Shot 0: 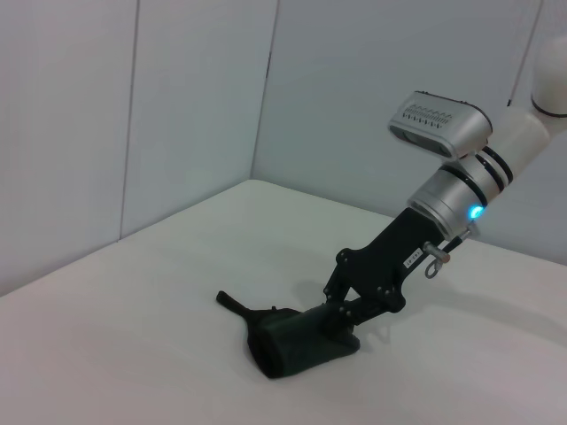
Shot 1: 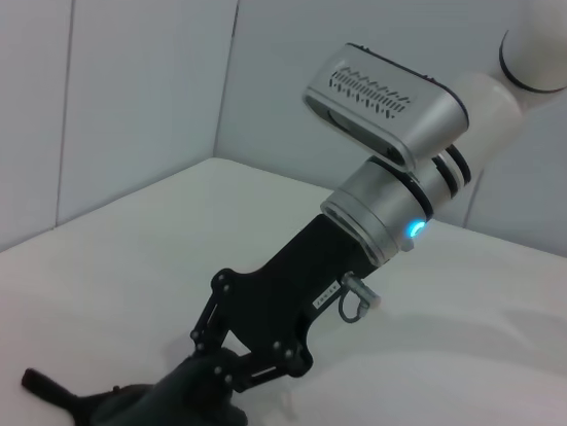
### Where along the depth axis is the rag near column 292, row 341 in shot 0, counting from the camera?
18.3in or so.

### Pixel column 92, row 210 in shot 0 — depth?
It's roughly 23.1in from the lens.

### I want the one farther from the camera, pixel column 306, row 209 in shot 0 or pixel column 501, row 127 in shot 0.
Farther: pixel column 306, row 209 in shot 0

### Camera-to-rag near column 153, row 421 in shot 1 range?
Close to 14.2in.

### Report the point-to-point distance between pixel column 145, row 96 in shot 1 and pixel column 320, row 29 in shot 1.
About 11.2in, straight-line.

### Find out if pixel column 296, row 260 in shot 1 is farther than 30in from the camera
no

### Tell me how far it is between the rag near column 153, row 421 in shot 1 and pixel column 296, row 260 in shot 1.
~5.1in

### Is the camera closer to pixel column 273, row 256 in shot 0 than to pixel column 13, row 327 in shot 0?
no

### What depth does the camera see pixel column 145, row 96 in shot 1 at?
The camera is 28.4in from pixel column 145, row 96 in shot 1.

